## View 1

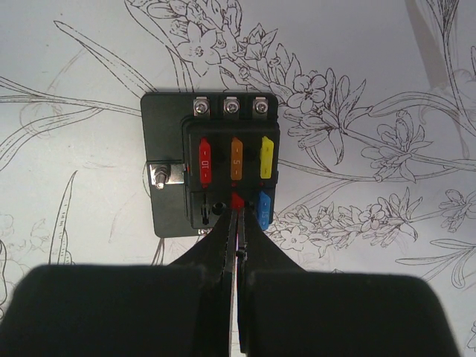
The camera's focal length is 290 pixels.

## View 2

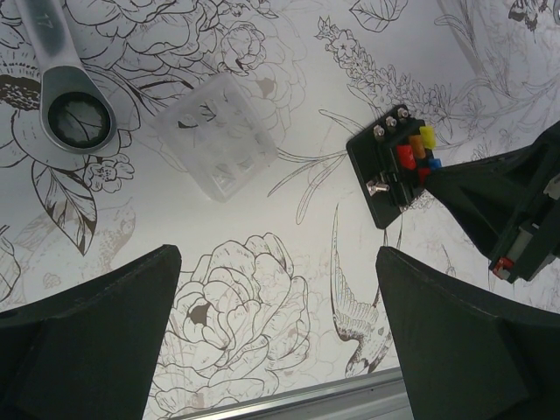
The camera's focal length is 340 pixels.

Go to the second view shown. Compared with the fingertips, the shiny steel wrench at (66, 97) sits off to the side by 9.5 centimeters to the left.
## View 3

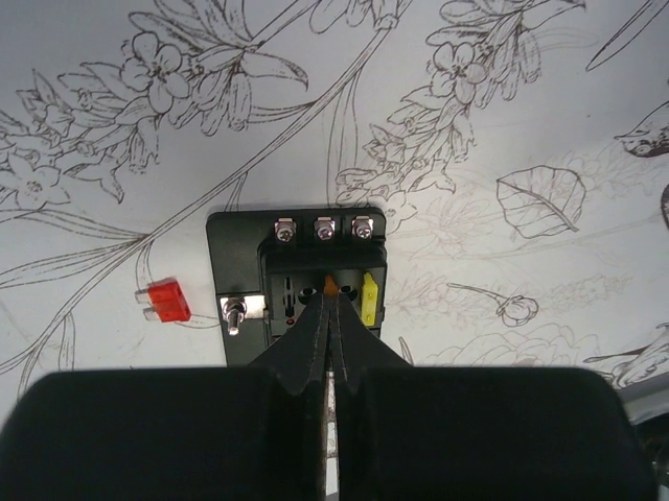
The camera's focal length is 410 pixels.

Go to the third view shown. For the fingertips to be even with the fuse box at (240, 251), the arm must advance 2.3 centimeters.
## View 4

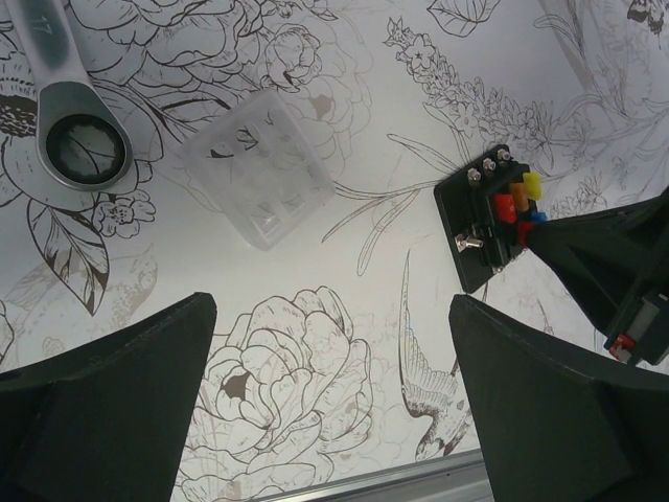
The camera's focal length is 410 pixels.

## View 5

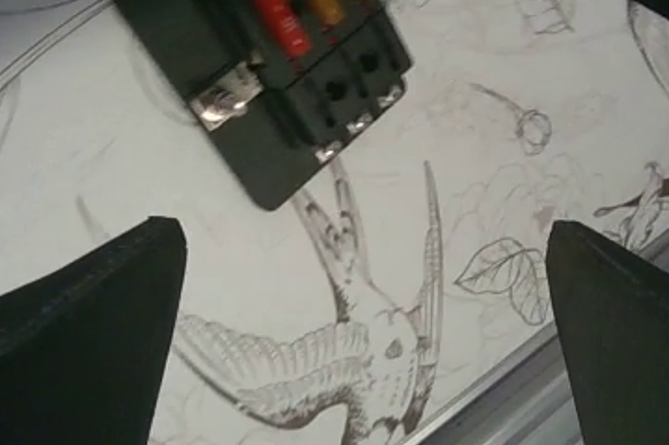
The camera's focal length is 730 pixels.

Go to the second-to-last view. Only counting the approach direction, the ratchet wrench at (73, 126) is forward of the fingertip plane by 5.7 centimeters.
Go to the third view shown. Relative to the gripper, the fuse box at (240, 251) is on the left.
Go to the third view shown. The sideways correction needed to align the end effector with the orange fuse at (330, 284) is 0.4 centimeters to the right.
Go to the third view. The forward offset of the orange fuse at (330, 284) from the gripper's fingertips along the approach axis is 0.8 centimeters.
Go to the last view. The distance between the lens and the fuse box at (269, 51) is 21.4 centimeters.
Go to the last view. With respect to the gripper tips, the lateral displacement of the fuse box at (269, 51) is 2.4 centimeters to the left.
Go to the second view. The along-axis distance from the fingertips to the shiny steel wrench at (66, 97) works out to 6.2 centimeters.
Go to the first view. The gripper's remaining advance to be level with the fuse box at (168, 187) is 2.1 centimeters.
